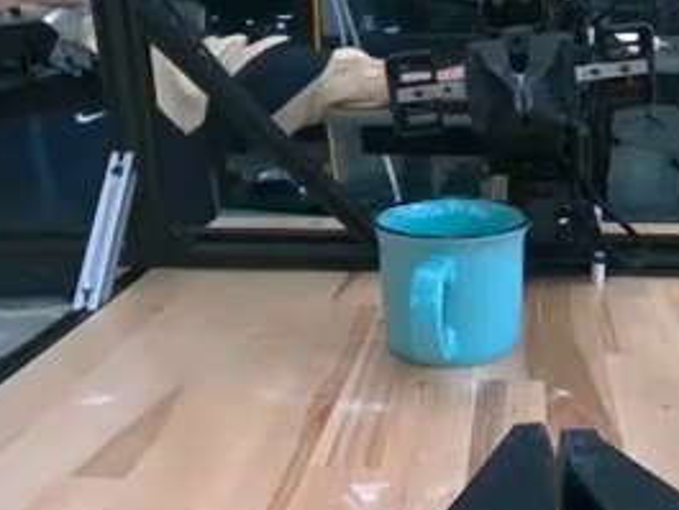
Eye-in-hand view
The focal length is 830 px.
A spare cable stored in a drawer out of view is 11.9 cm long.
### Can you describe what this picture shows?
A turquoise mug with a dark rim stands on a wooden tabletop, with black frame bars and equipment behind it and dark gripper tips at the bottom edge.

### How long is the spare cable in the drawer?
11.9 cm

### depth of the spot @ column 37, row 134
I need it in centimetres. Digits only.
89.2

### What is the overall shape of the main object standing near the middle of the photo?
It is roughly cylindrical, with a loop on its side.

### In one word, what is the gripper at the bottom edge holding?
Nothing

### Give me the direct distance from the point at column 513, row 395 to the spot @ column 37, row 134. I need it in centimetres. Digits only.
58.9

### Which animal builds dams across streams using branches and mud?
The beaver

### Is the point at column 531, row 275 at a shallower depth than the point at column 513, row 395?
Nope.

